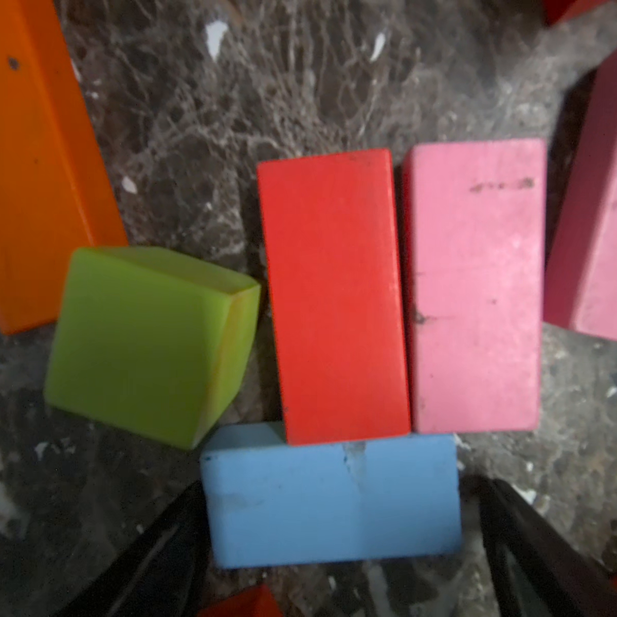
If a push sent the small lime-green cube seen at (152, 341) sliding away from the red block seen at (327, 198), which direction would it head from the camera's viewpoint, left or right?
1. left
2. right
1

Could the gripper sweep through the whole right half of the photo and hit the small lime-green cube seen at (152, 341)?
1. no
2. yes
1

